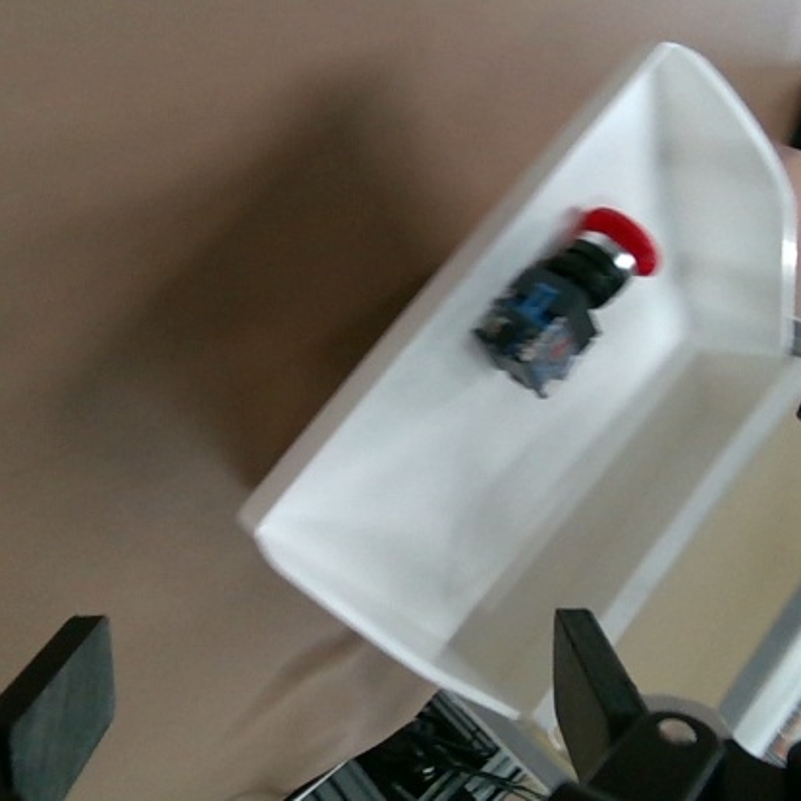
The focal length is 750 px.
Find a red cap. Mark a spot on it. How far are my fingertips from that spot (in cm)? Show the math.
Where the fingertips would meet: pixel (337, 629), depth ≈ 16.4 cm
Red cap: pixel (603, 220), depth ≈ 32.3 cm
Ahead = object depth − fingertip depth = 32.3 − 16.4 = 15.9 cm
Right of the fingertips ≈ 10.5 cm
Down from the fingertips ≈ -11.6 cm
Total distance = √(ahead² + right² + down²) = √(15.9² + 10.5² + (-11.6)²) = 22.3 cm
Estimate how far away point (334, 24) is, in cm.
36.9
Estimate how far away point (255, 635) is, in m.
0.570
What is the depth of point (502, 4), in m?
0.440
